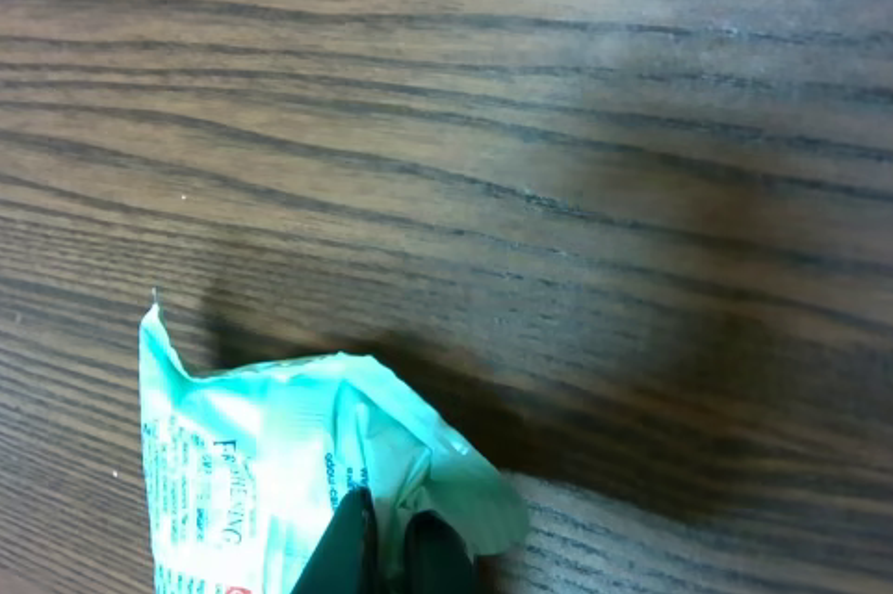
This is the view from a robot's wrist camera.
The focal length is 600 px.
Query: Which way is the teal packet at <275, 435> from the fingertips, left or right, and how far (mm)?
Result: 23 mm to the left
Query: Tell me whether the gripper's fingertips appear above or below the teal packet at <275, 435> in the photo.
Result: Below
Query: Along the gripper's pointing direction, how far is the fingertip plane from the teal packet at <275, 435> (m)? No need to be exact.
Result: Roughly 0.02 m
